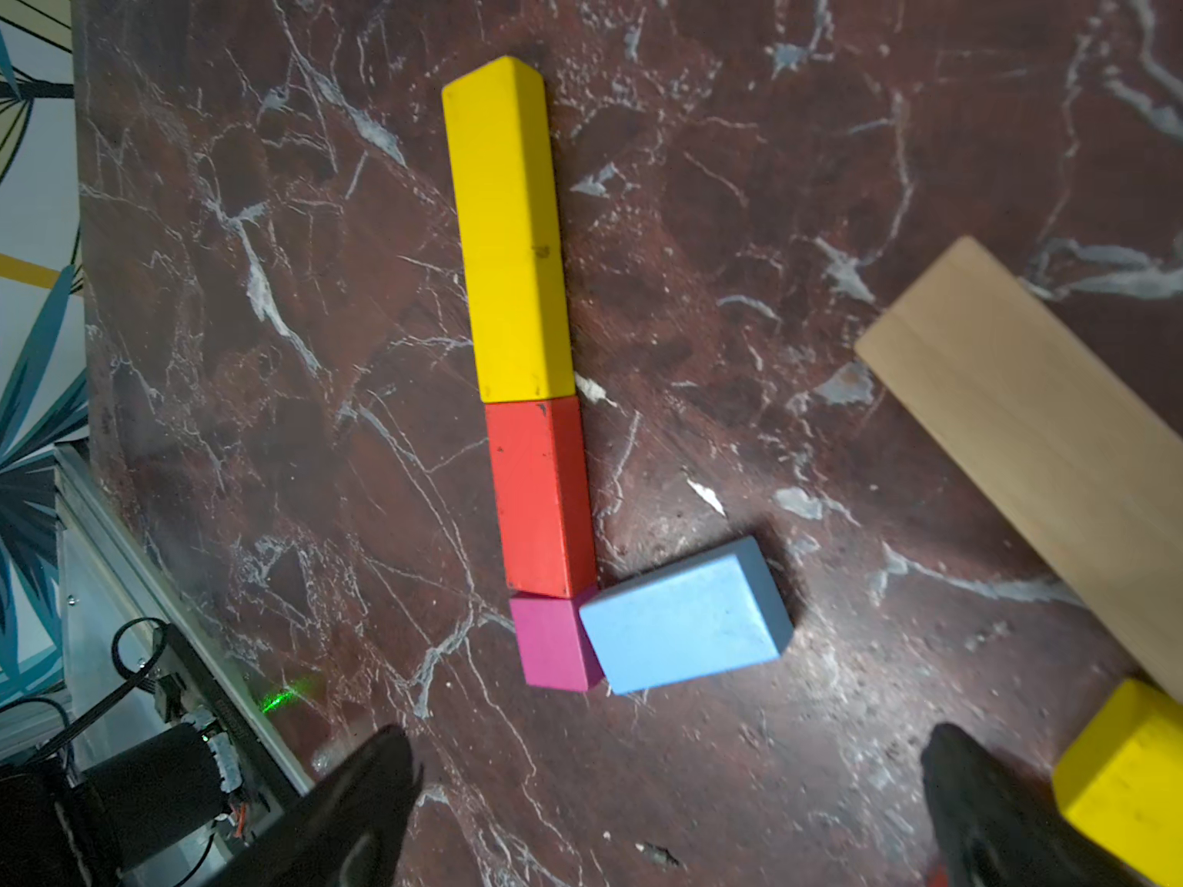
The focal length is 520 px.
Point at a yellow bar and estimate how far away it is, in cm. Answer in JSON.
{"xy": [494, 104], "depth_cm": 15.0}
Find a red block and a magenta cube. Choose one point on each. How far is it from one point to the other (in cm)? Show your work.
Red block: pixel (535, 434), depth ≈ 16.3 cm
Magenta cube: pixel (561, 665), depth ≈ 17.5 cm
Difference in the image plane ≈ 7.2 cm
Depth difference = 17.5 - 16.3 = 1.2 cm
Distance = √(difference in the image plane² + depth difference²) = √(7.2² + 1.2²) = 7.3 cm
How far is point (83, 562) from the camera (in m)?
0.451
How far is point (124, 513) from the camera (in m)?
0.399
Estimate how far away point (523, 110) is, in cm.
14.9
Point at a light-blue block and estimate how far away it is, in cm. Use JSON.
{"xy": [694, 620], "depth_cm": 14.7}
